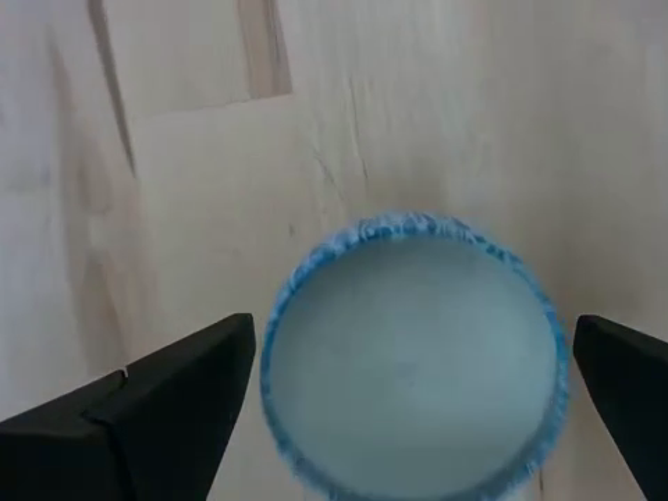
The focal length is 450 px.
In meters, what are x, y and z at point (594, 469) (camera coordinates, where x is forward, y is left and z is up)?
(0.107, -0.066, -0.055)

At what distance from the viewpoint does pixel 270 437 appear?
114 mm

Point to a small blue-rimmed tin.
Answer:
[412,354]

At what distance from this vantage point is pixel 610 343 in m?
0.088

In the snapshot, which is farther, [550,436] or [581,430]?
[581,430]

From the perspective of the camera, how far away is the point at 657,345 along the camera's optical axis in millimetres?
80

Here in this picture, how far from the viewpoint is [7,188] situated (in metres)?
0.117

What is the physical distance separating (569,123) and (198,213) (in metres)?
0.093

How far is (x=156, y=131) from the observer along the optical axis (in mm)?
113

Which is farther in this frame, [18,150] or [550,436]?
[18,150]

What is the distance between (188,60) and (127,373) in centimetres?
7.4

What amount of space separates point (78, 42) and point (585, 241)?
5.18 inches

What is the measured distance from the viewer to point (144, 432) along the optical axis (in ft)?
0.223

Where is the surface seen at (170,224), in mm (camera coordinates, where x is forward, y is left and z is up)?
(114, 39, 6)

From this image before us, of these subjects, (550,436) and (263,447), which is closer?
(550,436)

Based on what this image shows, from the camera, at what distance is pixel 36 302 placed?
118mm

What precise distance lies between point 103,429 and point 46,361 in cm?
7.1

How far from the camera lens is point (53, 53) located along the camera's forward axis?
0.115 m
